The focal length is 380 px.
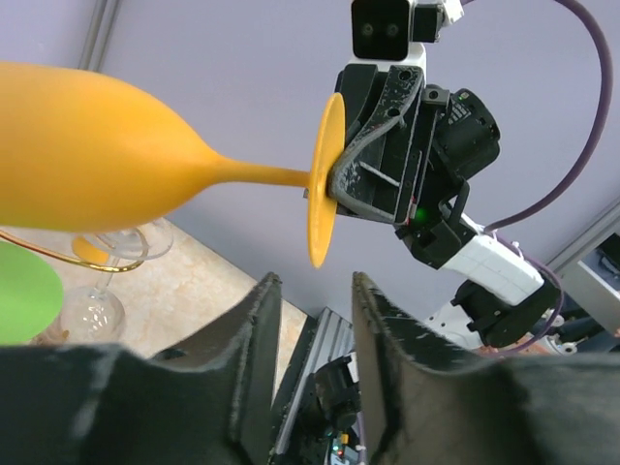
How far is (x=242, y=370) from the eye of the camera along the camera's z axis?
0.201 ft

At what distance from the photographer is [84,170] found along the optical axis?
14.9cm

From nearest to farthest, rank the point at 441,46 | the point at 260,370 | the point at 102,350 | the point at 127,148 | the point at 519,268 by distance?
the point at 102,350 → the point at 260,370 → the point at 127,148 → the point at 519,268 → the point at 441,46

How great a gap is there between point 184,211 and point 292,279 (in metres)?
0.298

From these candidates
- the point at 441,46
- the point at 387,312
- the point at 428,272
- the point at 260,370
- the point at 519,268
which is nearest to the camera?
the point at 260,370

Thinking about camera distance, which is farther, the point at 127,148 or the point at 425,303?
the point at 425,303

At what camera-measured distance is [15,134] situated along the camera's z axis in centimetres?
14.2

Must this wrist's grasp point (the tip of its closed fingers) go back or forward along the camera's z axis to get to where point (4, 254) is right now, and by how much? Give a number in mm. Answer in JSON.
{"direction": "forward", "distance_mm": 65}

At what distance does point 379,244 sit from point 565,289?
60.4 cm

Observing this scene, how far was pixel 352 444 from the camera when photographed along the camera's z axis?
666 millimetres

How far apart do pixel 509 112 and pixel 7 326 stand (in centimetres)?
72.9

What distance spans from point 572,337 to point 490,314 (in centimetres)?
104.3

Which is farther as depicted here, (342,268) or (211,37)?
(342,268)

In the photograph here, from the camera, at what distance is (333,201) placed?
0.189 meters

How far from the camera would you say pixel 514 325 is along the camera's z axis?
0.492m

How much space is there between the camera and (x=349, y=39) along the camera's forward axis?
2.189 feet

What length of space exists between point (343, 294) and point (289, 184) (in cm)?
75.9

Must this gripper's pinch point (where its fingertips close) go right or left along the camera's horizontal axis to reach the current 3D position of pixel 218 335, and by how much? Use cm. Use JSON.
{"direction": "left", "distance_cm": 2.3}

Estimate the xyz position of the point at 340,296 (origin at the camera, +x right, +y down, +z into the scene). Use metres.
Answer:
(0.061, 0.153, 0.907)

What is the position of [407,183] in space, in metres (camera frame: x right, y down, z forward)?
(0.059, -0.032, 0.243)

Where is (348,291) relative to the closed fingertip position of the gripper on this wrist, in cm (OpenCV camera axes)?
(7.7, 11.7, 74.4)

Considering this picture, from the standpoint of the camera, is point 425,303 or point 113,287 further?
point 425,303

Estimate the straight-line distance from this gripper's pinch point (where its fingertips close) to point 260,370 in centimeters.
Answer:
7.3

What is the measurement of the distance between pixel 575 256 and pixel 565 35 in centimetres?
40.0

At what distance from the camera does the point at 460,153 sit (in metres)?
0.315

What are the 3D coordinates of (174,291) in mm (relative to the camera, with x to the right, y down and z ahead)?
(-263, 109, 709)

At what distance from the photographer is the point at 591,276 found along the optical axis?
92.0cm
